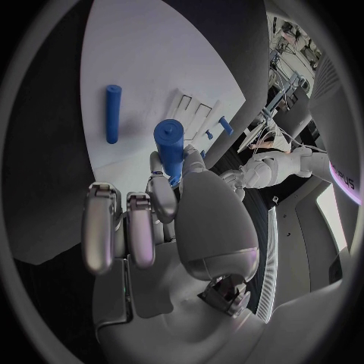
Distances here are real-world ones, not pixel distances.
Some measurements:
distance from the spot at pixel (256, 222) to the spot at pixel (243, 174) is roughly 74.7 inches
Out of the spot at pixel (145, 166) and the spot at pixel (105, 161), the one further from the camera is the spot at pixel (145, 166).
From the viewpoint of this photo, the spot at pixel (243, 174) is 14.4 inches away.
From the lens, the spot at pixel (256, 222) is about 63.4 inches away.
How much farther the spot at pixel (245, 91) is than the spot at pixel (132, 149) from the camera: 2.8 inches.
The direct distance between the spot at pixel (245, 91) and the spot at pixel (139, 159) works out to 13.0 inches.
